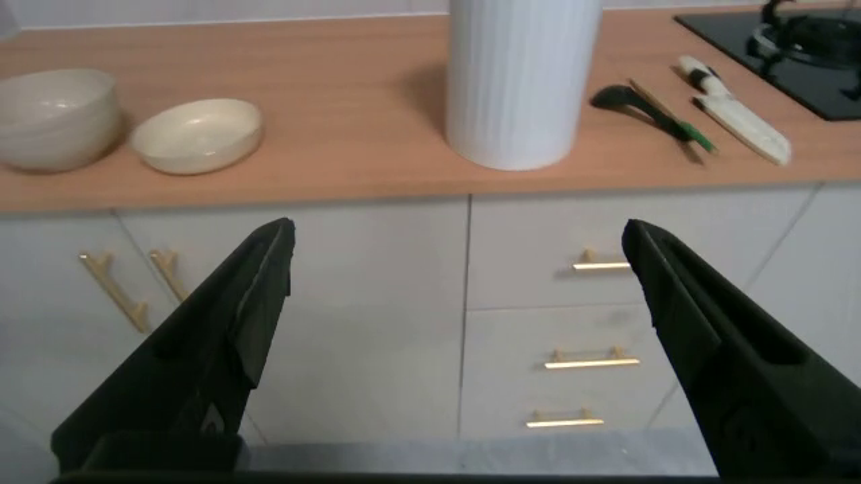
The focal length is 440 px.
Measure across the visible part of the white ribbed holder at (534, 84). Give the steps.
Physical size: about 11.9 cm
Opposite edges: (446, 82), (585, 86)
Apparent size = sqrt((585 - 446)^2 + (86 - 82)^2) = 139 px
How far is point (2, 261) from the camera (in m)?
0.455
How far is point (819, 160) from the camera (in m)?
0.414
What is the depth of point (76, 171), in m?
0.407
